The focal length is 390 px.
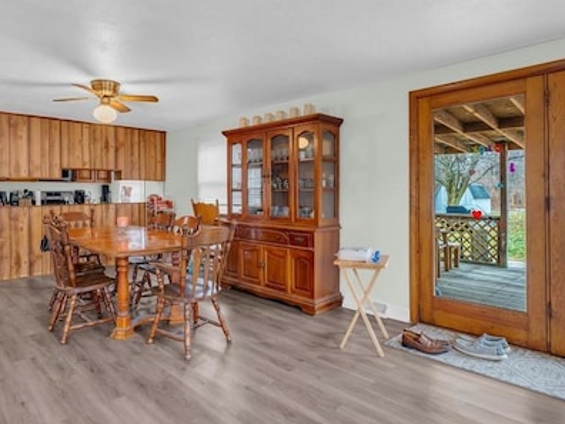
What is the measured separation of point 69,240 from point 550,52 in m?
4.10

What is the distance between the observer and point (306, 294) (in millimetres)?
4104

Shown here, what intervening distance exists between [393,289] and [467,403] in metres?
1.54

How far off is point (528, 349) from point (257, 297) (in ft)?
8.50

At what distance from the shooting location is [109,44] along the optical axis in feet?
8.79

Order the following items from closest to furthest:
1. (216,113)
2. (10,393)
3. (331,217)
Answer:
(10,393), (331,217), (216,113)

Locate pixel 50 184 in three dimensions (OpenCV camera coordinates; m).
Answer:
(-3.82, -0.45, 5.92)

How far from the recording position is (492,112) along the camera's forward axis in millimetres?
3473

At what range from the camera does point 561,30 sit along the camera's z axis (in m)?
2.86

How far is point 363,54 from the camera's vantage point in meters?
3.19

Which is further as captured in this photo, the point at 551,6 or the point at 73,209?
the point at 73,209

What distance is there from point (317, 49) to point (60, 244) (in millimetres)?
2693

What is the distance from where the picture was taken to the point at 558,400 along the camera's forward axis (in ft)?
8.43

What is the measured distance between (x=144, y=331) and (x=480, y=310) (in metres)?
2.90

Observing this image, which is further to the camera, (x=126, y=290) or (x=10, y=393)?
(x=126, y=290)

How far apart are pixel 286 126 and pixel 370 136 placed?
0.90 m

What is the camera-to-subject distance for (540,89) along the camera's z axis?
316 centimetres

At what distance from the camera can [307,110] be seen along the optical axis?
171 inches

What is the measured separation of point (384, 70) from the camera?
3638mm

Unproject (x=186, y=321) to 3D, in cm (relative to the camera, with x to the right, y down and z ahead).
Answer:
(-76, 84, 297)

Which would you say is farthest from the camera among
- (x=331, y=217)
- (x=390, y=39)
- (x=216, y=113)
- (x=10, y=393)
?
(x=216, y=113)

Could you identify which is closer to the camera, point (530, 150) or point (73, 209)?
point (530, 150)

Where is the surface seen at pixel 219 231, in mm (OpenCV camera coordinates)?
(-651, 190, 3794)
